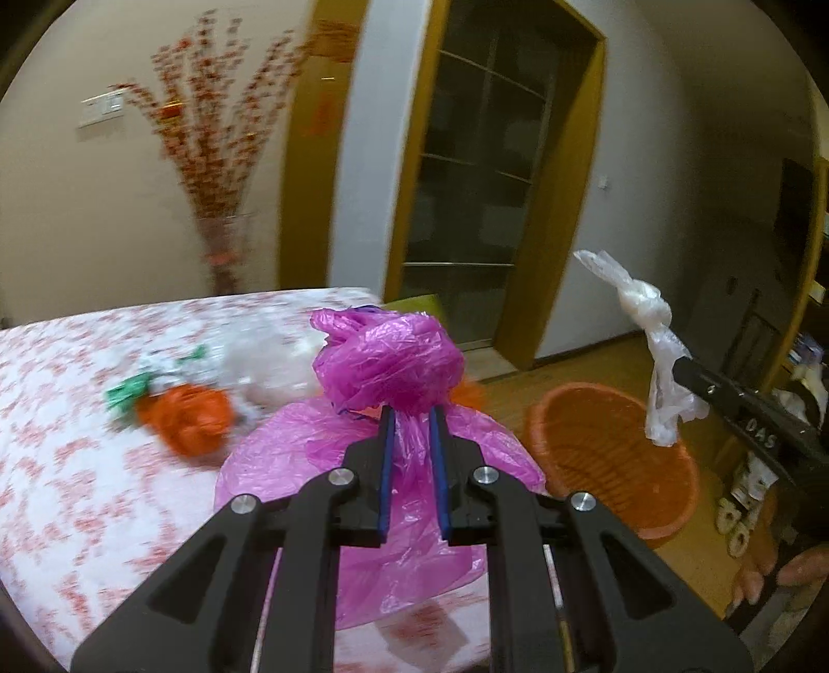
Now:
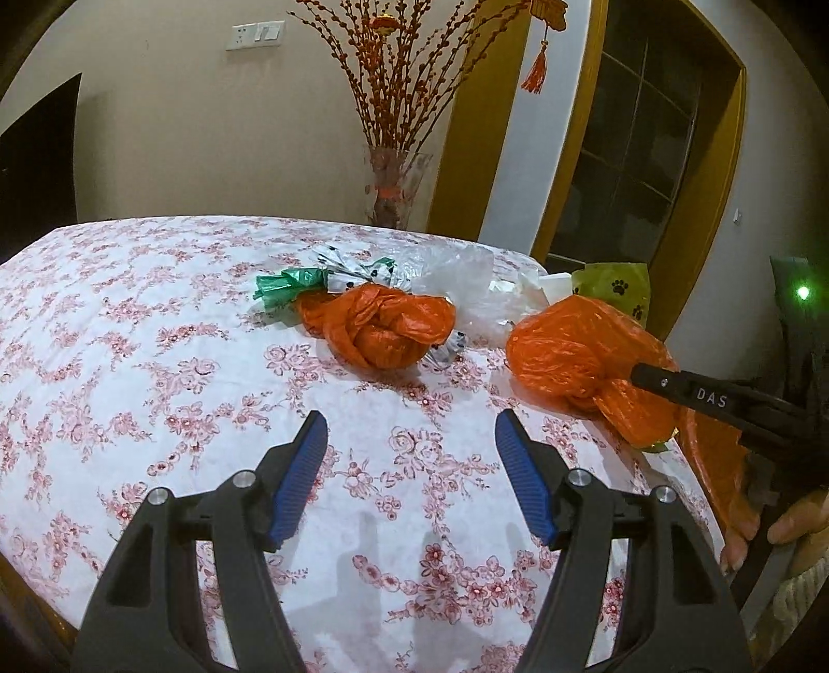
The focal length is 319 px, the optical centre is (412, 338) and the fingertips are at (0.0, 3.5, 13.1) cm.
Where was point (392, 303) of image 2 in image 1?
[189, 402]
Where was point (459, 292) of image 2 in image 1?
[254, 370]
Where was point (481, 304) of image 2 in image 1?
[276, 374]
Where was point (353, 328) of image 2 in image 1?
[169, 429]
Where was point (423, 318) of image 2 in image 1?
[211, 412]
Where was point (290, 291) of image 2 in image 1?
[130, 399]
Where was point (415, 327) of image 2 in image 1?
[206, 422]
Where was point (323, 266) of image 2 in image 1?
[148, 371]
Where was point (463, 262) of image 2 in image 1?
[255, 341]
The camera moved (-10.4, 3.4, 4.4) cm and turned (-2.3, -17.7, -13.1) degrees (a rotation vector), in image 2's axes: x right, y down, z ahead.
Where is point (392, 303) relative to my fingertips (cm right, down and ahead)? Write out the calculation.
In image 1: (189, 402)
Lens distortion: too large to triangulate
Depth by eye ~ 21.8 cm
Right of the camera = (x - centre x) * depth / focal length = (392 - 412) * 21.8 / 319 = -1.4 cm
Down from the camera = (y - centre y) * depth / focal length = (303 - 338) * 21.8 / 319 = -2.4 cm
From the fingertips = (right, down, depth) - fingertips = (-1.4, -2.4, 21.8) - (0.0, 3.5, 13.1) = (-1.4, -5.9, 8.7) cm
If I closed now, would that point be between the fingertips? no
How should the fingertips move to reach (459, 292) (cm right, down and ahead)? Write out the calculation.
In image 1: (254, 370)
Lens distortion: too large to triangulate
Depth by eye ~ 27.3 cm
Right of the camera = (x - centre x) * depth / focal length = (459 - 412) * 27.3 / 319 = 4.0 cm
Down from the camera = (y - centre y) * depth / focal length = (292 - 338) * 27.3 / 319 = -3.9 cm
From the fingertips = (right, down, depth) - fingertips = (4.0, -3.9, 27.3) - (0.0, 3.5, 13.1) = (4.0, -7.4, 14.2) cm
If I closed now, would that point be between the fingertips? no
